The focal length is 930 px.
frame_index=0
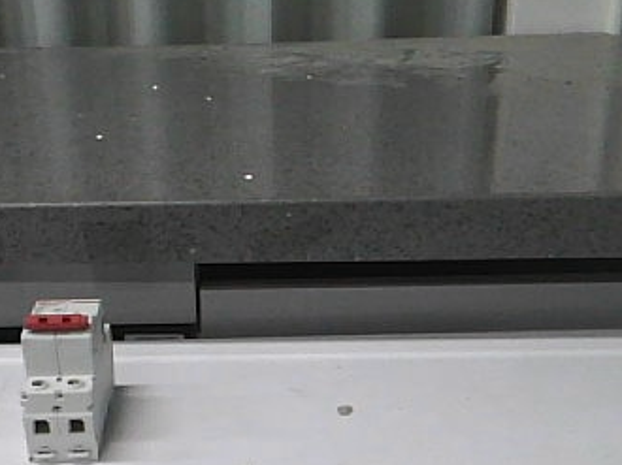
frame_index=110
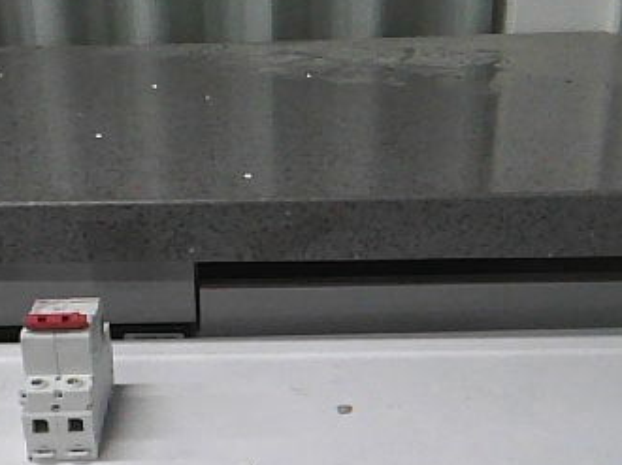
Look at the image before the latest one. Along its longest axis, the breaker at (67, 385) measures 8.3 centimetres.
